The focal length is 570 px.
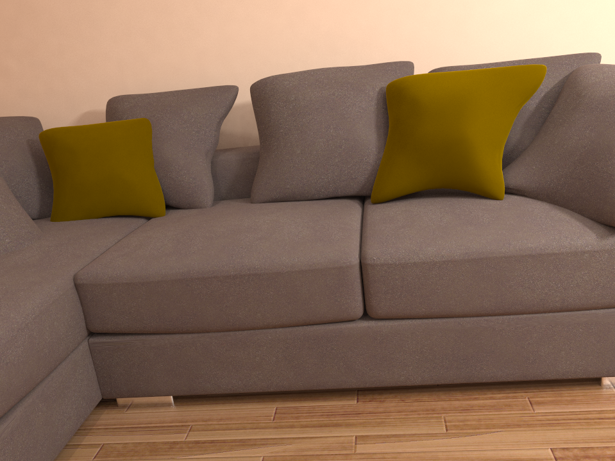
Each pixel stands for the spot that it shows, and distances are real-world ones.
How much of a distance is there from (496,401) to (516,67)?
4.10 feet

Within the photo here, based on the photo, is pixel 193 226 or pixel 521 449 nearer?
pixel 521 449

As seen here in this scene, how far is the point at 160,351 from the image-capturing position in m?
2.01

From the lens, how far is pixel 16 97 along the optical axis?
10.8 ft

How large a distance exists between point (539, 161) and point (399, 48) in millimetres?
1221

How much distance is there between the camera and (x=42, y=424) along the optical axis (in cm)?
174

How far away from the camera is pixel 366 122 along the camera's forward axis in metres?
2.45

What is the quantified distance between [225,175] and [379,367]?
1.32m

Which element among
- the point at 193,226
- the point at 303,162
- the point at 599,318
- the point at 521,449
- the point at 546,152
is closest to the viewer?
the point at 521,449

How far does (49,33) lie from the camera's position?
3163 mm

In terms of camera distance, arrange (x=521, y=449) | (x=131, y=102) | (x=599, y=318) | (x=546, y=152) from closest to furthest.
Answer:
1. (x=521, y=449)
2. (x=599, y=318)
3. (x=546, y=152)
4. (x=131, y=102)

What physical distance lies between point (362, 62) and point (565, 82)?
111cm

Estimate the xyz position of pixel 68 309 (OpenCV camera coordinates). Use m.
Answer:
(-0.81, 0.27, 1.91)

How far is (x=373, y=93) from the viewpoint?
250 cm

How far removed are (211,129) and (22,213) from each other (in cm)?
92

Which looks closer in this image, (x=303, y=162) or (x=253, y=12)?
(x=303, y=162)

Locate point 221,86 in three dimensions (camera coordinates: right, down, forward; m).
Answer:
(-0.43, -0.72, 2.84)

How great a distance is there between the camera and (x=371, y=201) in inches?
93.7

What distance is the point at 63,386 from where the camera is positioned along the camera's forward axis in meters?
1.87

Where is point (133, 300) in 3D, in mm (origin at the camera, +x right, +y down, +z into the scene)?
(-597, 240, 1952)

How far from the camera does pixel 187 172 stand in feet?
8.77

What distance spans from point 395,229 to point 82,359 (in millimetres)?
1188

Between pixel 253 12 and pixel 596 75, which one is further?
pixel 253 12
